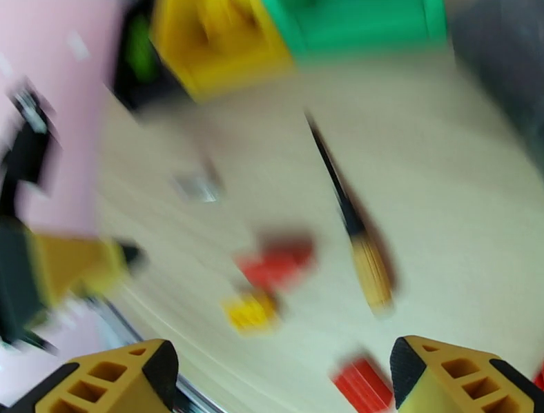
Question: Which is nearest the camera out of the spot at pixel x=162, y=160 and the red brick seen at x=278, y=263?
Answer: red brick seen at x=278, y=263

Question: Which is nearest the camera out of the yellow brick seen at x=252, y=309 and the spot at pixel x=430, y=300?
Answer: spot at pixel x=430, y=300

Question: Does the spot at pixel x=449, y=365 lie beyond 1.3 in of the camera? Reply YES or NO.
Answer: YES.

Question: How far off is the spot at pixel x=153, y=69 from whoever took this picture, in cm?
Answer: 29.9

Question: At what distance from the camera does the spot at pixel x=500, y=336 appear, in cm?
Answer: 15.3

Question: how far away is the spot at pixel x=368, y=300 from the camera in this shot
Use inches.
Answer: 7.9

